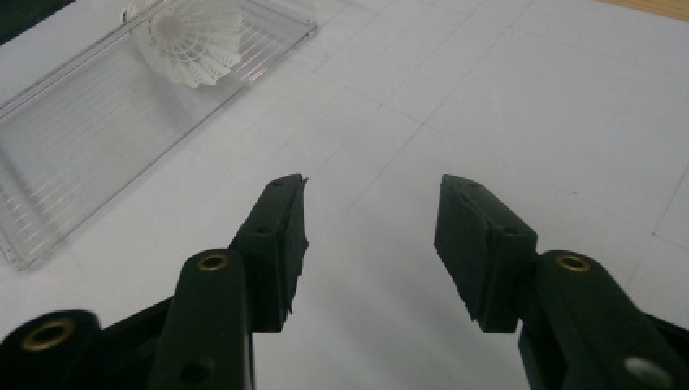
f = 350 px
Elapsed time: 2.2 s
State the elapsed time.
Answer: The elapsed time is 2.2 s.
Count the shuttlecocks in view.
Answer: There is one shuttlecock in view.
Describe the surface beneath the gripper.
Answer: It is a flat white surface marked with thin, faint lines.
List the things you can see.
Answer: I can see a white shuttlecock, a clear plastic tray and the black gripper fingers, over a white surface.
What distance is there between pixel 494,125 and the white shuttlecock @ 194,36? (Unit: inches) Return JSON.
Answer: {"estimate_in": 8.1}
What is the distance between the camera and pixel 358,34? (Unit: inches) Return JSON.
Answer: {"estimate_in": 10.3}
